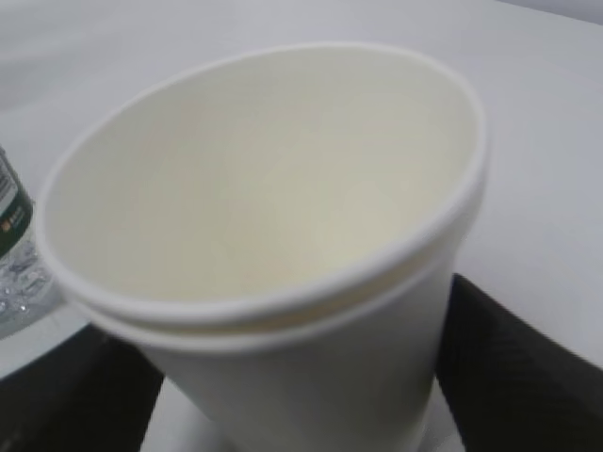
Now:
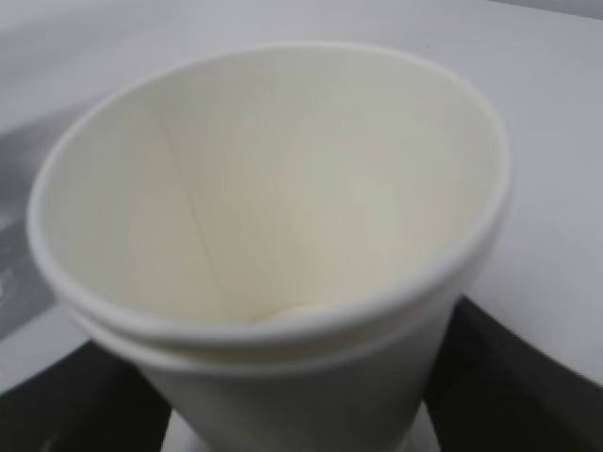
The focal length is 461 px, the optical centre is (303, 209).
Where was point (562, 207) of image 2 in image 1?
out of view
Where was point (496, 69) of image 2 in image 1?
[549, 81]
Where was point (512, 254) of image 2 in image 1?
[554, 268]
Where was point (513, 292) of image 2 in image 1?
[552, 305]
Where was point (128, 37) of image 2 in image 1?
[185, 26]
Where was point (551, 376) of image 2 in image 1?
on the gripper
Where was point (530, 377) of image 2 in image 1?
on the gripper
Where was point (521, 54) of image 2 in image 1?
[577, 68]
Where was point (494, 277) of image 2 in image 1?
[534, 289]
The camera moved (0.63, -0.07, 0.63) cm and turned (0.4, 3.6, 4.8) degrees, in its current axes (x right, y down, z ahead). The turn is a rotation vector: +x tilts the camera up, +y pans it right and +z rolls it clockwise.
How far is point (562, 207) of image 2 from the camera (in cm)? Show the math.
In image 1: out of view, so can't triangulate
Depth by eye ≈ 17.8 cm
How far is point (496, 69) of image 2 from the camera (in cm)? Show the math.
In image 1: (549, 81)
Lens distortion: small
Corrected for the turn = (549, 81) rotated by (-0.4, -3.6, -4.8) degrees = (502, 70)
Parallax in x = 502 - 496 = 6 px, too small to triangulate
Depth by eye ≈ 27.7 cm
